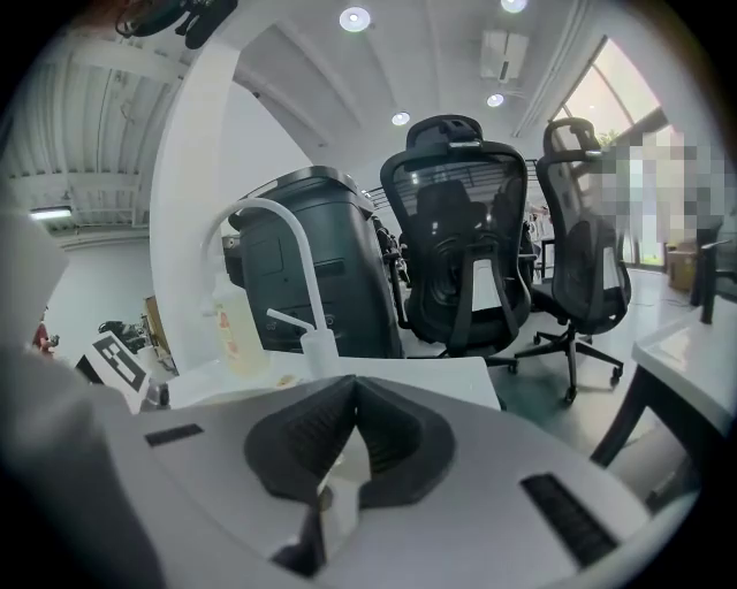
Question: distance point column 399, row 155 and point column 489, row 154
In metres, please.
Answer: 0.290 m or so.

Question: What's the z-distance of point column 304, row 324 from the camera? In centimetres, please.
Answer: Its depth is about 27.7 cm.

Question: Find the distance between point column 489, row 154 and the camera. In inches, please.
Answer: Roughly 14.9 in from the viewpoint.

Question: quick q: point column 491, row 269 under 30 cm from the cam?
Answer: No

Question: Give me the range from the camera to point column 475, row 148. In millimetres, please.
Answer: Estimated at 372 mm.

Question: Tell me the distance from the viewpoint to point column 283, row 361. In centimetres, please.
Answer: Approximately 40.5 cm.

